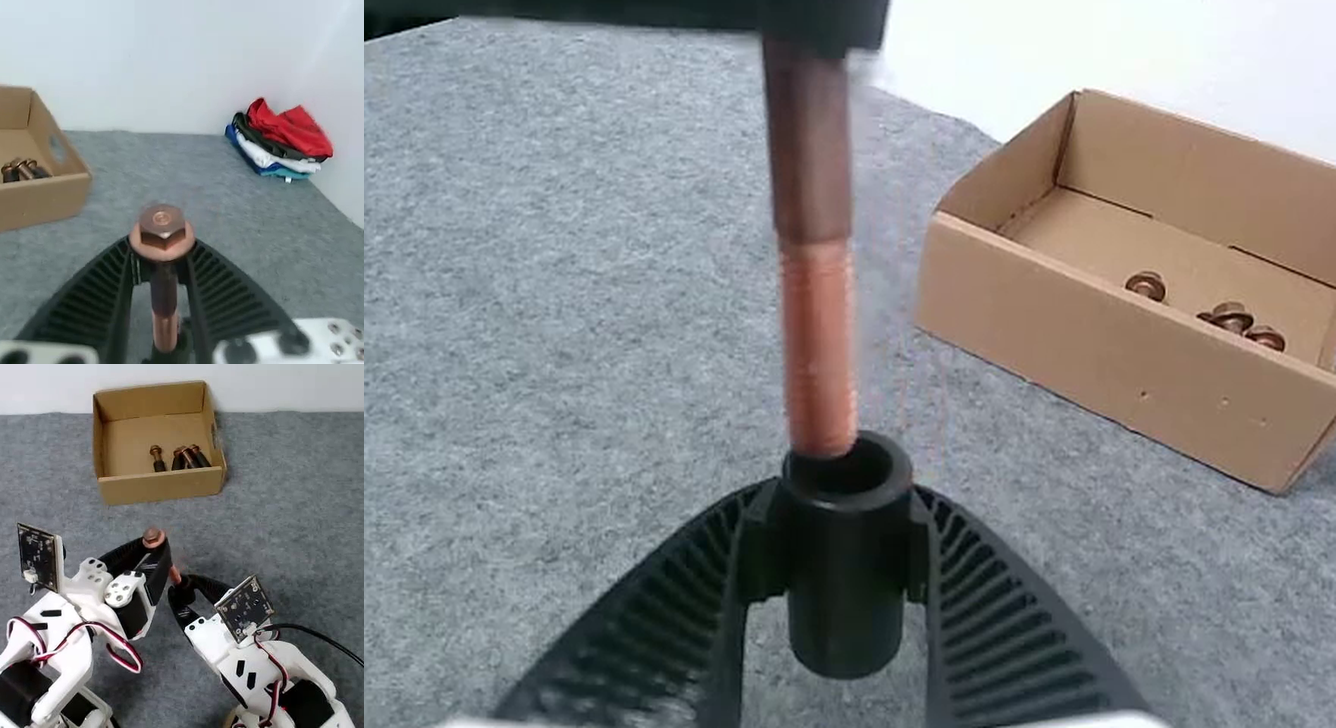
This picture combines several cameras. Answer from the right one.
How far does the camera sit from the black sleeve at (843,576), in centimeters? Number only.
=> 12.0
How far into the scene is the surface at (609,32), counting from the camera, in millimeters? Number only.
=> 633
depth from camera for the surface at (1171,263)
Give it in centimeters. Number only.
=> 44.9
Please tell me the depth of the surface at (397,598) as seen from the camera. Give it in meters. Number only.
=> 0.278
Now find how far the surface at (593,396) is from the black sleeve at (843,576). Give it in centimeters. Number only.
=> 25.5
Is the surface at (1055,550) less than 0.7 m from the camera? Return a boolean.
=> True
